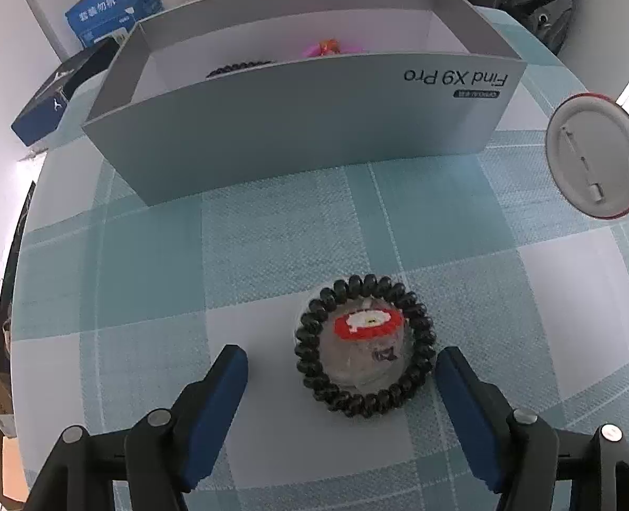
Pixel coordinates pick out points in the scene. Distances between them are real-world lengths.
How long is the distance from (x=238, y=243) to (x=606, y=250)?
0.190 meters

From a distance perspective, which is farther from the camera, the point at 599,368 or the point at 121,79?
the point at 121,79

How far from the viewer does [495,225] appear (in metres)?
0.134

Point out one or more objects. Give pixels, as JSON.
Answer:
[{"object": "black spiral hair tie", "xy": [365, 346]}]

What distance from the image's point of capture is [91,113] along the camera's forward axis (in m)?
0.100

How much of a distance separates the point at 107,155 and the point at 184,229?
0.052 meters

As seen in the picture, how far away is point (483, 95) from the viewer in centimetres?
11.3

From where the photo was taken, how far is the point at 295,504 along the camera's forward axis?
9.6 cm

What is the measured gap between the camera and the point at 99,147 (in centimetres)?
10.8

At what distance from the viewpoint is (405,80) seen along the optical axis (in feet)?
0.349

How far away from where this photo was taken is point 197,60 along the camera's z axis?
16.9 centimetres

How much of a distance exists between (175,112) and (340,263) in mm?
89

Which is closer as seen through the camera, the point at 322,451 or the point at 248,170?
the point at 322,451

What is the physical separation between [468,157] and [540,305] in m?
0.083

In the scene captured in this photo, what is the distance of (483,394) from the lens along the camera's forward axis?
0.254 feet

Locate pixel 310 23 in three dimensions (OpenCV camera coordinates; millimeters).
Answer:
(-6, -140, 160)

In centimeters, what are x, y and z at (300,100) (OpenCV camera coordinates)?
(-0.6, -5.8, 11.1)

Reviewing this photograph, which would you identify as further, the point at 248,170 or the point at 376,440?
the point at 248,170
